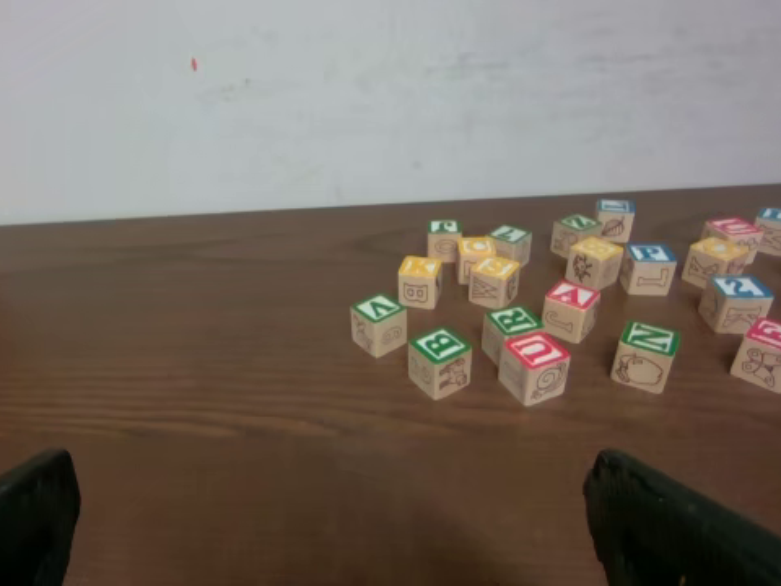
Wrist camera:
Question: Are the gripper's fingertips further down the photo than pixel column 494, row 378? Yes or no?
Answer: yes

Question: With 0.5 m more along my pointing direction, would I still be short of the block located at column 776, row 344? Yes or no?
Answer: no

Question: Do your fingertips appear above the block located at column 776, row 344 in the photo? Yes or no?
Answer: no

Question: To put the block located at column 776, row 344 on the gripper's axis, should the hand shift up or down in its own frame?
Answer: down

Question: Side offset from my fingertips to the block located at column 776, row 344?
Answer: right by 26.5 cm

